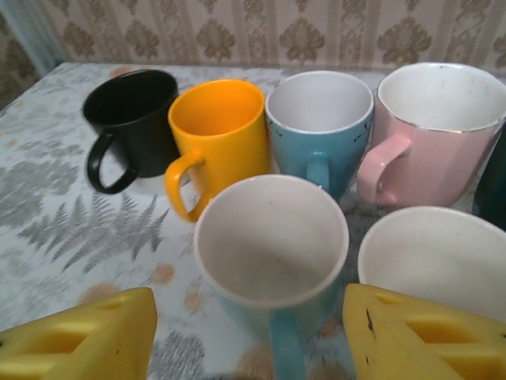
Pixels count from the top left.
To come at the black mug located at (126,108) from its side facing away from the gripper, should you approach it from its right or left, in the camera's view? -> Left.
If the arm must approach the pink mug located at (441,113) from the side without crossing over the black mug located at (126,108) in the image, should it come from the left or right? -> Right.
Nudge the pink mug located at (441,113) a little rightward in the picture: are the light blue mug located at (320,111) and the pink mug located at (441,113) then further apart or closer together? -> Further apart.
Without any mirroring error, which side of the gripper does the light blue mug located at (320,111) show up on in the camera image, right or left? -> Right.
